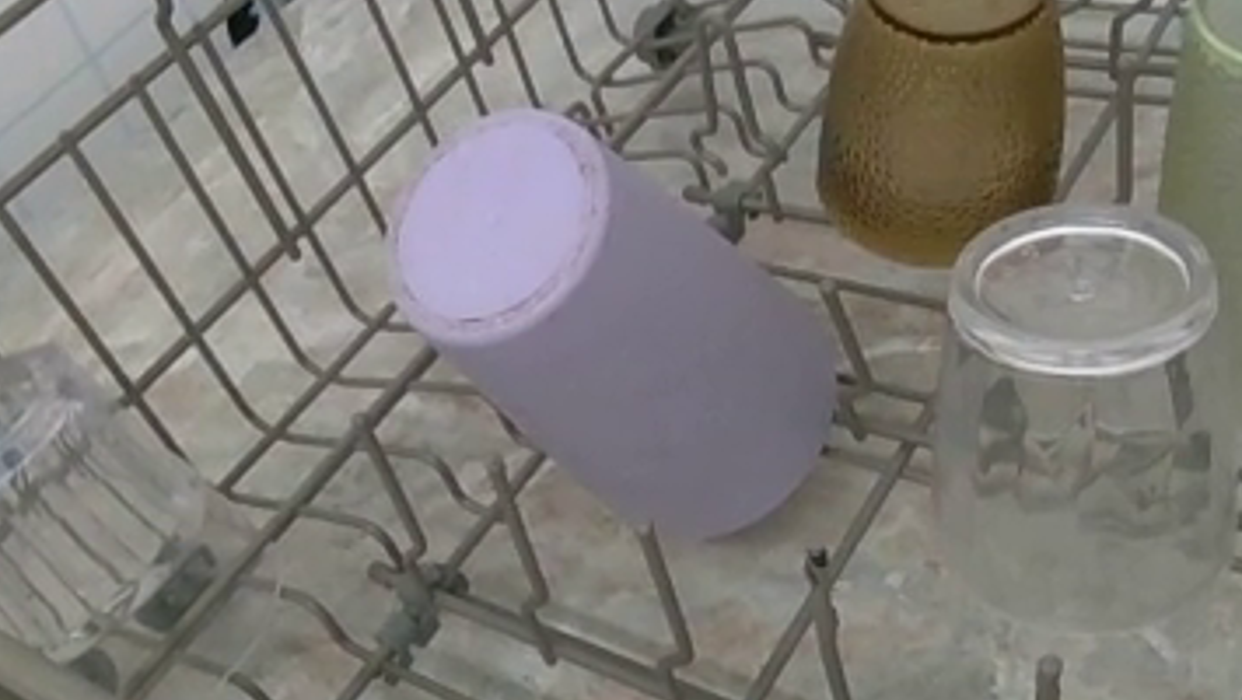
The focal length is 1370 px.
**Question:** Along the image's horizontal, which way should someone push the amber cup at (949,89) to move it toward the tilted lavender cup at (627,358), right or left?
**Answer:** left

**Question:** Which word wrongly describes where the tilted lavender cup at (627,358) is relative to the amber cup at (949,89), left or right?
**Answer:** right

